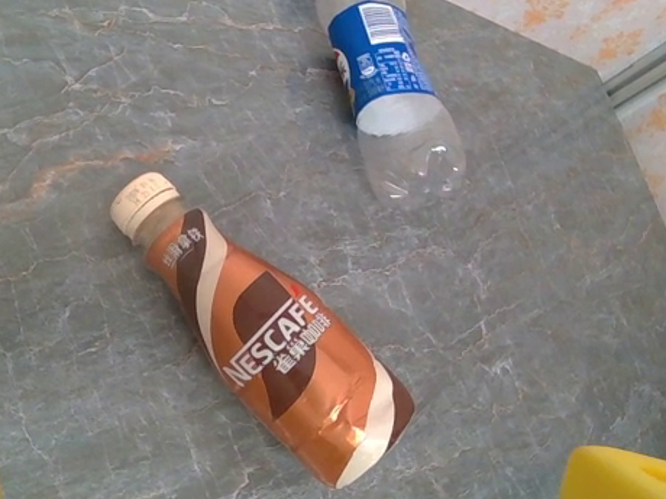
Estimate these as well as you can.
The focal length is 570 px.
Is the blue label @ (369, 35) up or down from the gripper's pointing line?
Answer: To aim directly at the blue label @ (369, 35), the end effector must shift, in its own frame, up.
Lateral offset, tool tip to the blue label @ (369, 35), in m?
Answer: For the blue label @ (369, 35): 0.059 metres right.
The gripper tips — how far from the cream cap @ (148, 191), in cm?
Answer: 18.8 centimetres in a straight line.
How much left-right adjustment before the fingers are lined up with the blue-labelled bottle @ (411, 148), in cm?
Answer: For the blue-labelled bottle @ (411, 148): 8.1 centimetres right.
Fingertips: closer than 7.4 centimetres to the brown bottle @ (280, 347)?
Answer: No.
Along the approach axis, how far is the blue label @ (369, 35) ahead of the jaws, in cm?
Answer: 33.7 centimetres or so.
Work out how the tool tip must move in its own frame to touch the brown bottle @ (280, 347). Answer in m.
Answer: Move 0.001 metres right, 0.064 metres down and 0.129 metres forward.
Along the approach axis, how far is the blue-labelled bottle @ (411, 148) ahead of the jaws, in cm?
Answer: Something like 27.7 centimetres.
